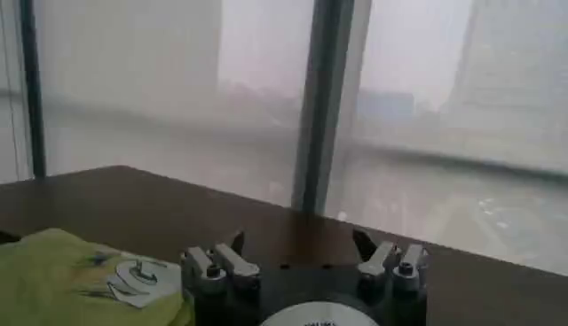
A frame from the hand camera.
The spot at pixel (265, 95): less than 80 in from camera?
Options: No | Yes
Yes

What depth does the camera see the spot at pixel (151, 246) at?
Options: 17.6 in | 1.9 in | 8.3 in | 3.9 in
17.6 in

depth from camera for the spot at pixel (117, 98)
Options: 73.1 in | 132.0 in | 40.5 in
40.5 in

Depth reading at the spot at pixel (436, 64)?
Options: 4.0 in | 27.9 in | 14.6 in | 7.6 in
27.9 in

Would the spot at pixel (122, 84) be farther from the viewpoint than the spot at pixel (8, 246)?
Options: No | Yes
Yes

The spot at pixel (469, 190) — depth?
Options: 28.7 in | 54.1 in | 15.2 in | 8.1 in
28.7 in

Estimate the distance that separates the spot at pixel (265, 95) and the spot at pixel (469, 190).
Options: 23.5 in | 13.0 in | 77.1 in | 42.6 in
23.5 in

